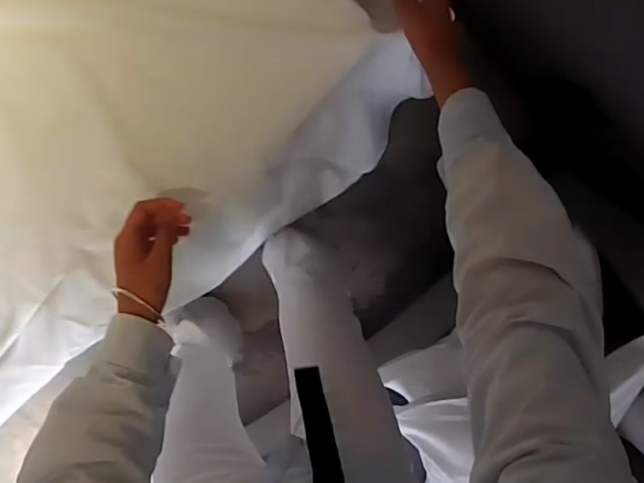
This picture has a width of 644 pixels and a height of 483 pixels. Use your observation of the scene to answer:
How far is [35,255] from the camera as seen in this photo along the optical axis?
0.56m

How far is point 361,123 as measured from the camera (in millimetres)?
817

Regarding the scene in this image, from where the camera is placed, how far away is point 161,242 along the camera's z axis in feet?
1.57

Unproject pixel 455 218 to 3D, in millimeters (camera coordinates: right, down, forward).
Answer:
(109, -16, 411)

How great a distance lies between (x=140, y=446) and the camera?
1.319 ft

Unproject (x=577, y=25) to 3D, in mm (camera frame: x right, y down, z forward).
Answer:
(582, -420, 950)

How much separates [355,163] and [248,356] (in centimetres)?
77.7

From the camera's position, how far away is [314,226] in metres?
1.01

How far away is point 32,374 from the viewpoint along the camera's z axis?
0.65 m

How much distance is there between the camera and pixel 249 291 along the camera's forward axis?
51.17 inches

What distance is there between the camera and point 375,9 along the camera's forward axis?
1.676 ft

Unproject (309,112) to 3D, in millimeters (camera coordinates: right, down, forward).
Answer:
(-10, -133, 533)

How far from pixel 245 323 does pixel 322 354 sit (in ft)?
2.42

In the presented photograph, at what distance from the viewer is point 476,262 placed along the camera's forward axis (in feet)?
1.23

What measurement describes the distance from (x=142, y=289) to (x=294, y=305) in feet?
1.16
